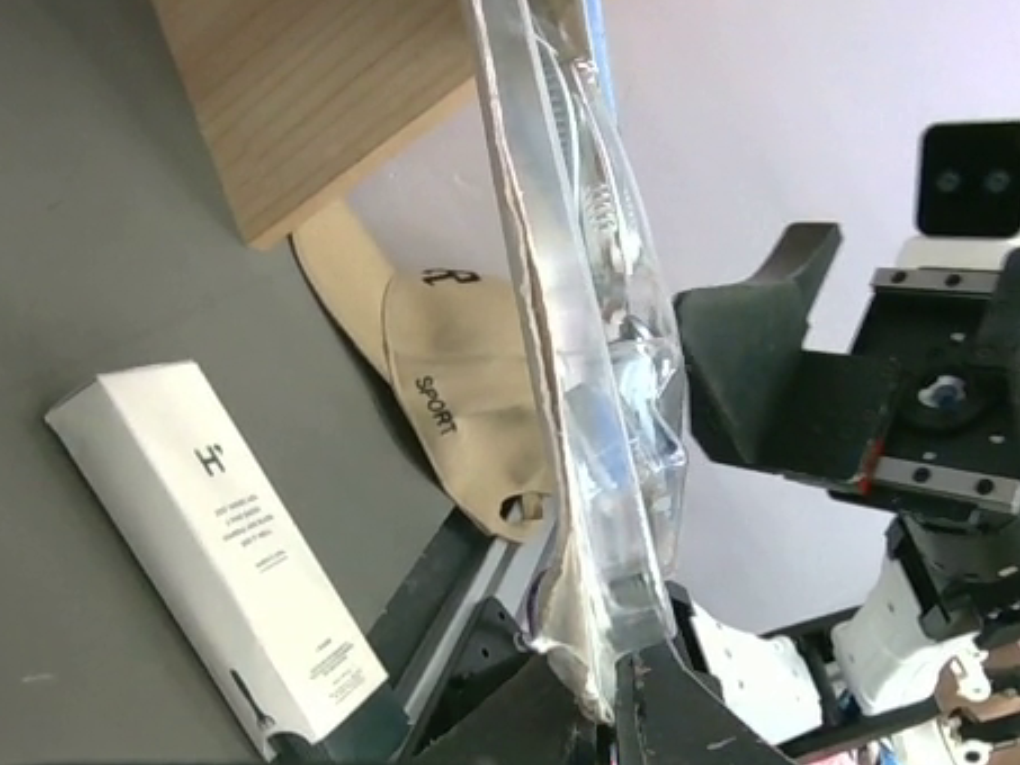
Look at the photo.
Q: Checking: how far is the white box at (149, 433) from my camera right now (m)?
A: about 0.341 m
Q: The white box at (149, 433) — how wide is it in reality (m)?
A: about 0.060 m
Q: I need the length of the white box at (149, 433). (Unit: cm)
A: about 16.5 cm
